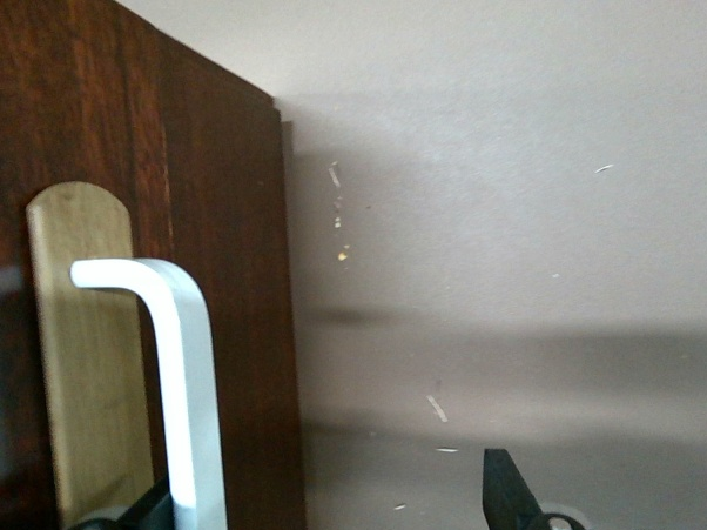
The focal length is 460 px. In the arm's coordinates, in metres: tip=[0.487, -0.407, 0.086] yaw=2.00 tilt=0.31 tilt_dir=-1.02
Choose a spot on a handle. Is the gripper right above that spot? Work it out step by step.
Handle: pixel (189, 401)
Spot straight below the gripper: (414, 375)
Error right in the image: about -0.021 m
Error up in the image: about 0.040 m, after correcting for the viewing angle (in raw pixels, the point is below the landing spot)
Image right, in the arm's axes = (cos(yaw), sin(yaw)) = (cos(2.00), sin(2.00)) = (-0.416, 0.909)
Image up, in the arm's axes = (-sin(yaw), cos(yaw)) = (-0.909, -0.416)
Move = error right * image right + error up * image up = -0.021 * (-0.416, 0.909) + 0.040 * (-0.909, -0.416) = (-0.028, -0.036) m
New position = tip + move = (0.487, -0.407) + (-0.028, -0.036) = (0.459, -0.443) m
Distance to move = sqrt((-0.028)^2 + (-0.036)^2) = 0.046 m
Lined up (within 0.02 m)? 0.046 >= 0.02, so no
